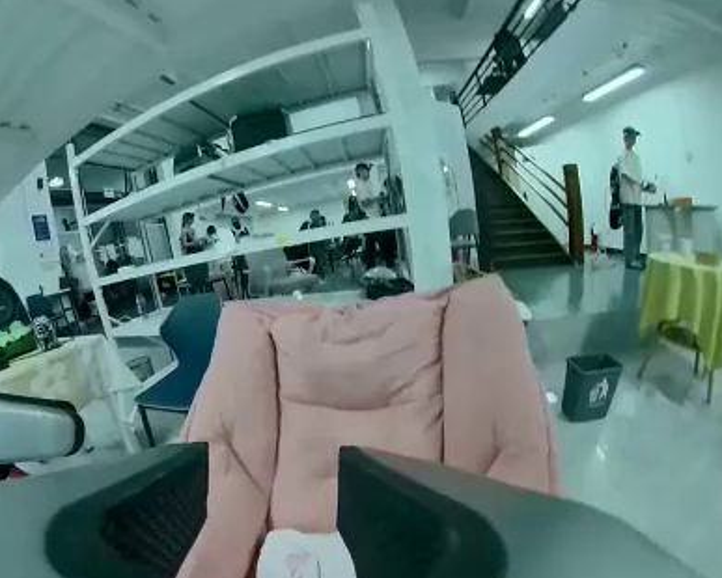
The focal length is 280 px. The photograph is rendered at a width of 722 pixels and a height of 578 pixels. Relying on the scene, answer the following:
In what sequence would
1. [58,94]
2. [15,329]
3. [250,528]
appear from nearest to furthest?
[250,528] → [15,329] → [58,94]

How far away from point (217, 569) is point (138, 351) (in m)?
2.271

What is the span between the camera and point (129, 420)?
3.197 ft

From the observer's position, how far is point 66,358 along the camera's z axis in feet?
2.424

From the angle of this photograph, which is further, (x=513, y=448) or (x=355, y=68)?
(x=355, y=68)

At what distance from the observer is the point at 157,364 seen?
6.070 ft

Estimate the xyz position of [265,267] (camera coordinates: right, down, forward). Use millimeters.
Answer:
(-690, -168, 1993)

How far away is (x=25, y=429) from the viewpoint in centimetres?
6.0

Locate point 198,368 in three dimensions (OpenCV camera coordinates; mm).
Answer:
(-824, 409, 1246)

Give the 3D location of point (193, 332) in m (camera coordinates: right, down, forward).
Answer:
(-0.836, 0.215, 1.233)

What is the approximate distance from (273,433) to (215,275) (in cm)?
328.3

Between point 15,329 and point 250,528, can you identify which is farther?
point 15,329

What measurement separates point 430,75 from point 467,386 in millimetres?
5843

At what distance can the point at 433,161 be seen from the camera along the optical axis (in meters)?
1.451

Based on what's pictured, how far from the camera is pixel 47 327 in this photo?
75.3 centimetres

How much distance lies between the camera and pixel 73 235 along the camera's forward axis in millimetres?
3350

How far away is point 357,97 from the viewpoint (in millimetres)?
1593

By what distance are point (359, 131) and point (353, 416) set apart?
1.104 metres

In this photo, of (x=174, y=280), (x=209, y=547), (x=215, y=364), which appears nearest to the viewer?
(x=209, y=547)

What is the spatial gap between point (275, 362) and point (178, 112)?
1485mm

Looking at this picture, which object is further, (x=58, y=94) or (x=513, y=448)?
(x=58, y=94)

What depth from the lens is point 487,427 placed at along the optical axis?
43.5cm

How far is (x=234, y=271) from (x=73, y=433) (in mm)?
3599
